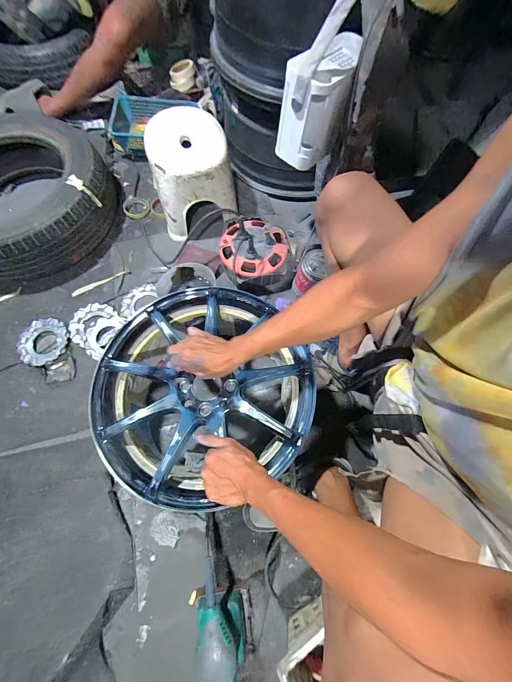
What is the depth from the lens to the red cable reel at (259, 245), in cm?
80.9
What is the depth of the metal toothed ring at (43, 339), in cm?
74.1
